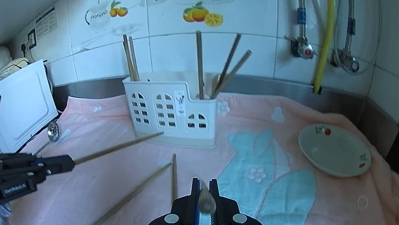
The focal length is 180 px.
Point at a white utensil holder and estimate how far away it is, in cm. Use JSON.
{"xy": [170, 113], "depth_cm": 34.1}
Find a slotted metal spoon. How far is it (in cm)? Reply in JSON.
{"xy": [51, 133], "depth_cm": 40.5}
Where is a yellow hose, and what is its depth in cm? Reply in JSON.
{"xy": [329, 19], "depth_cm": 26.2}
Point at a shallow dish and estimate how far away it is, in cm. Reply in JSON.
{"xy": [334, 151], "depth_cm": 32.5}
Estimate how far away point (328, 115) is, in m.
0.38
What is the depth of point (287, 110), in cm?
41.5
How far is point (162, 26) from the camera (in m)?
0.39
